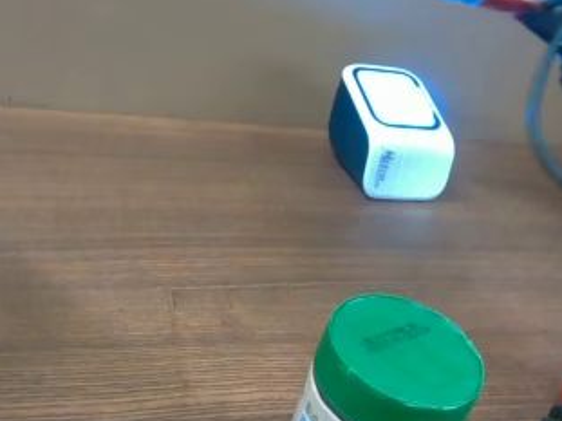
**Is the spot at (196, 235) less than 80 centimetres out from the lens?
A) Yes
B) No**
A)

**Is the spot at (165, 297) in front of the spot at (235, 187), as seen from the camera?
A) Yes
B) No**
A)

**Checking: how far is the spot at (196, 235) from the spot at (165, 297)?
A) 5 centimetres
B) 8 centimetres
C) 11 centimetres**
B)

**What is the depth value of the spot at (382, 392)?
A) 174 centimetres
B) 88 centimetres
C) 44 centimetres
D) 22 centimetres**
D)

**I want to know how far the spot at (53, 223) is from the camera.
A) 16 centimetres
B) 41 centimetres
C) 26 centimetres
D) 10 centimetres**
B)

